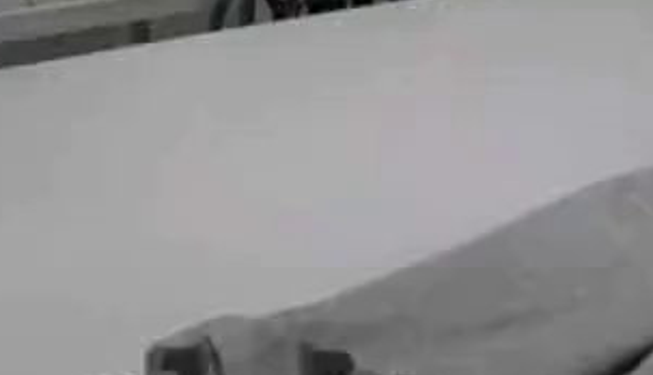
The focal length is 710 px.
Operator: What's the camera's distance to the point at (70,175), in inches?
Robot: 16.3
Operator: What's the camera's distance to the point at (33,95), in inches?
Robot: 20.3
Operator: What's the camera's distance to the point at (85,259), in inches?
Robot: 13.5
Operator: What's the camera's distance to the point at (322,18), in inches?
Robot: 27.6
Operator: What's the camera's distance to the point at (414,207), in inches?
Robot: 15.8
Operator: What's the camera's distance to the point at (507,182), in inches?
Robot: 17.1
